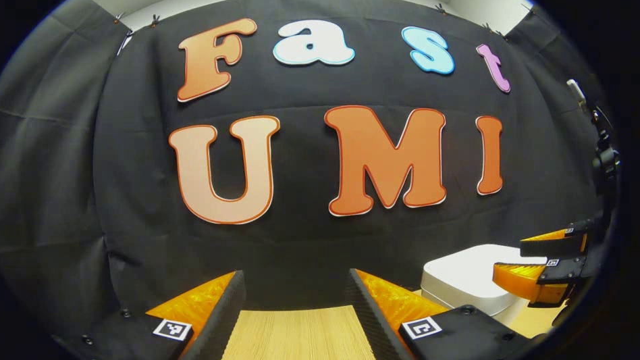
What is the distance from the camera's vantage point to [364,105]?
51.6 centimetres

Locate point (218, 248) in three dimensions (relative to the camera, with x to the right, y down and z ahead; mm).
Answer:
(-252, 199, 476)

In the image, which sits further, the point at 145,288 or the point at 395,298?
the point at 145,288

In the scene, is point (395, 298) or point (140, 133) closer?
point (395, 298)

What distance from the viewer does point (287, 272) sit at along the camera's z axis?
50.4cm

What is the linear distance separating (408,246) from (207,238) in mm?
534

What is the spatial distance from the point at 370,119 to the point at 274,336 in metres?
0.675

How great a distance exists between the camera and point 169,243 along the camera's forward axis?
1.487 feet

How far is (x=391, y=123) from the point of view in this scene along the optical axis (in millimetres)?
522

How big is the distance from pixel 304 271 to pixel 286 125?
41.6 cm

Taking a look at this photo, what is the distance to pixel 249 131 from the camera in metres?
0.475

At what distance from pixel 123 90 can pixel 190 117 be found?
0.279m

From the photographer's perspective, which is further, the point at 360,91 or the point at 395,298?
the point at 360,91

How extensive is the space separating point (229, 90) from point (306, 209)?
394 millimetres

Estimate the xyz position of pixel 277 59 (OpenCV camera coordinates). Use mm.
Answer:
(-103, -363, 485)

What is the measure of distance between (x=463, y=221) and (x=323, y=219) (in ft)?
1.424

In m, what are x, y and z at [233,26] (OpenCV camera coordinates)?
(-0.254, -0.556, 0.475)

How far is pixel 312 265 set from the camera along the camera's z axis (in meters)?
0.513

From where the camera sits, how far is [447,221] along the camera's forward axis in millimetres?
547

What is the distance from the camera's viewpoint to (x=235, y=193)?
0.473 metres

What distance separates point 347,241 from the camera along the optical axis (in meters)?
0.521
